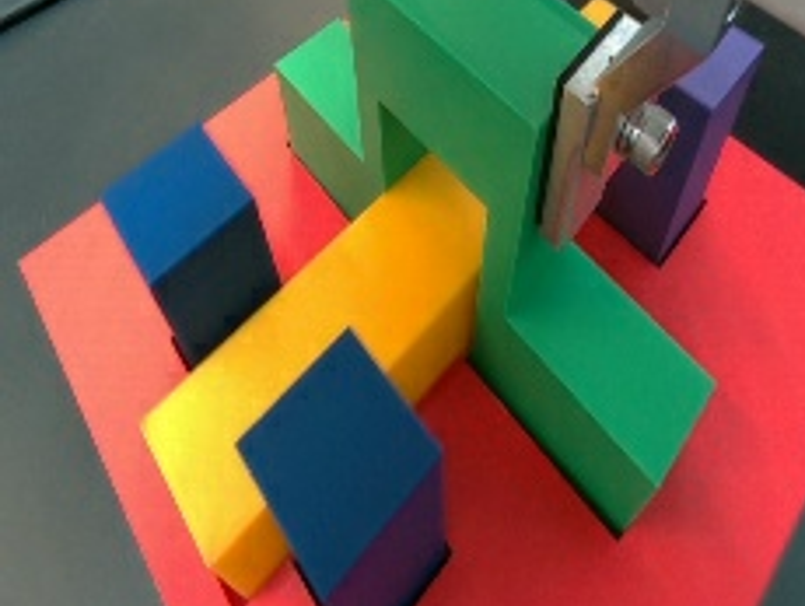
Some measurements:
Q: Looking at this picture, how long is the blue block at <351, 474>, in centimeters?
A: 6.0 centimeters, roughly.
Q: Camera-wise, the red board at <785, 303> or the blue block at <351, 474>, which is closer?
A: The blue block is closest.
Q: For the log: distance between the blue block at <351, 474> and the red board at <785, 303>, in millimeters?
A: Straight line: 158 millimeters.
